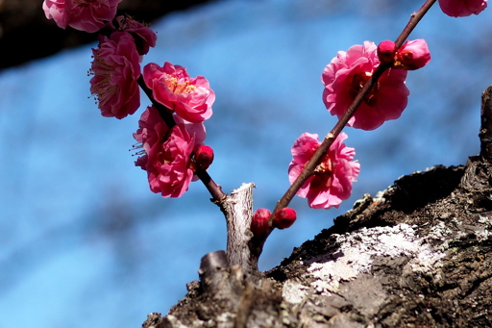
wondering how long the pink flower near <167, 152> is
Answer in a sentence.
The estimate for the length of the pink flower near <167, 152> is 1.1 inches.
